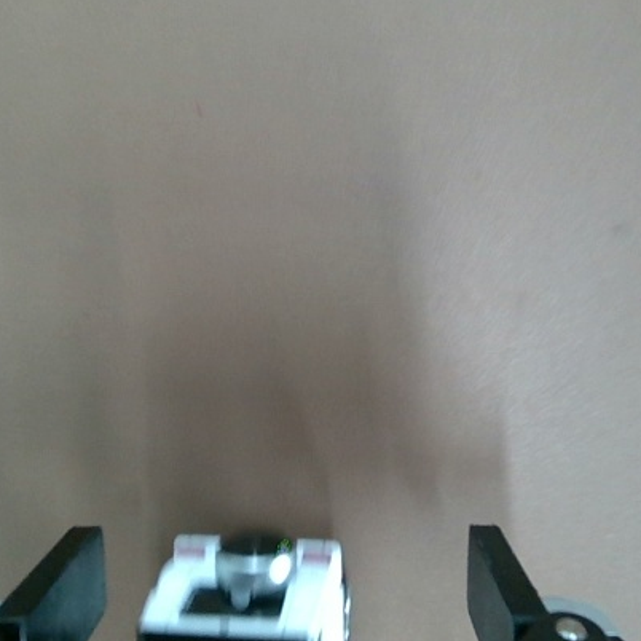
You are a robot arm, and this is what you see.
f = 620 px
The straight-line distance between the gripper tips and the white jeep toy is 1.9 cm.
